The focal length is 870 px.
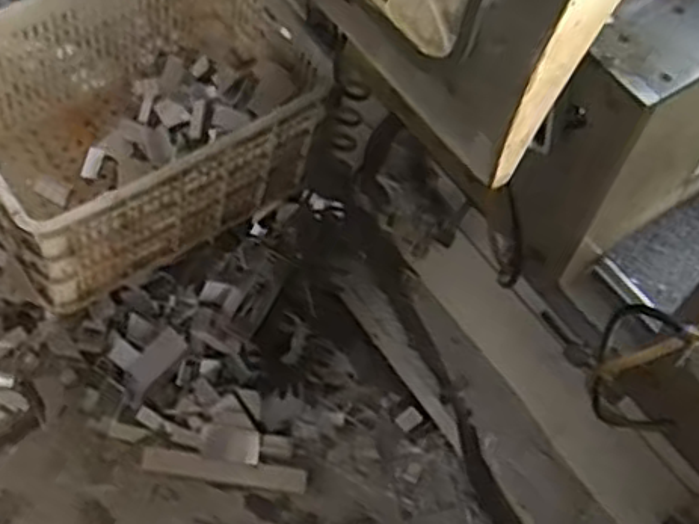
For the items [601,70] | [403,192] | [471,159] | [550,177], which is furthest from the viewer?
[403,192]

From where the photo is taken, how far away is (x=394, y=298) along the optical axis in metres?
1.397

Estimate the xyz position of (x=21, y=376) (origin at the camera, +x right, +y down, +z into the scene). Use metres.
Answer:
(-0.538, 0.189, 1.409)

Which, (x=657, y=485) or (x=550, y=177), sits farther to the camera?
(x=657, y=485)

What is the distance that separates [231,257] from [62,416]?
377 millimetres

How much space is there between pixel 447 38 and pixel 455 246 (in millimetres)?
672

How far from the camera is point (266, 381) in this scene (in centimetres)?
137.1

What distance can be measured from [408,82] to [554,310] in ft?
1.384

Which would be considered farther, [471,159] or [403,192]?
[403,192]

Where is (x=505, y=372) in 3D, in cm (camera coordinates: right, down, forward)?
(23.1, 16.4, 130.0)

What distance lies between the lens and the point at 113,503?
1.349 meters

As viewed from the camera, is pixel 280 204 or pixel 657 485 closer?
pixel 657 485

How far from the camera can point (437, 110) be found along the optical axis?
0.702 m

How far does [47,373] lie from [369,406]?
53.2cm

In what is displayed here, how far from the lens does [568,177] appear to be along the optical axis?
0.873 m

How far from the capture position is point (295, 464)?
1.413 m

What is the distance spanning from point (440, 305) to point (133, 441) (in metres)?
0.532

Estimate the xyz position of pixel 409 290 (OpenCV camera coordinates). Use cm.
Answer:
(9.6, 4.6, 138.5)

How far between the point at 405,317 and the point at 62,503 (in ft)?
2.007

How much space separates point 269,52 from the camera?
1.342m

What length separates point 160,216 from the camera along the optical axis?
1.188m

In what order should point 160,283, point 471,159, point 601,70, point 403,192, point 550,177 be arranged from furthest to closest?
point 160,283 → point 403,192 → point 550,177 → point 601,70 → point 471,159

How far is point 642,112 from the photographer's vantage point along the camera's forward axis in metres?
0.767
